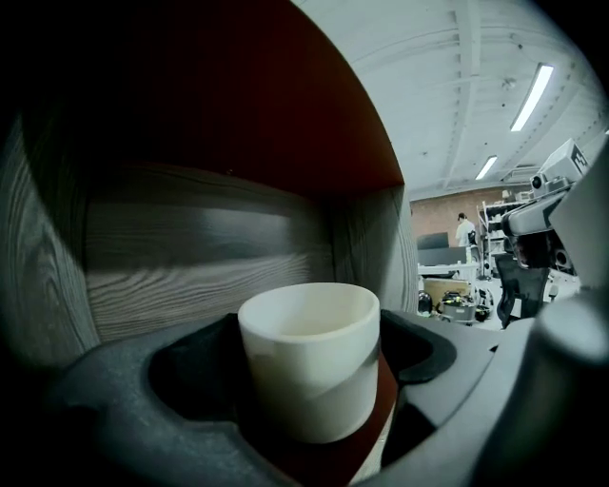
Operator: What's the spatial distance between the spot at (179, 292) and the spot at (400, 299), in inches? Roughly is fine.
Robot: ~10 inches
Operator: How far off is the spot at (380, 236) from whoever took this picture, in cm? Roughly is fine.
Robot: Close to 21 centimeters.
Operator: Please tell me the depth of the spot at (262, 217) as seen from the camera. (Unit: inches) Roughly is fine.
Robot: Estimated at 6 inches.
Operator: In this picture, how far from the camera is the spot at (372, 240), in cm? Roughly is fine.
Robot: Estimated at 22 centimeters.
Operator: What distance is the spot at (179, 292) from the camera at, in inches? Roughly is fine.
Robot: 4 inches, roughly.
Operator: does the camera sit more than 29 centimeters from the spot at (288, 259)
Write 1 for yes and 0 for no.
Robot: 0
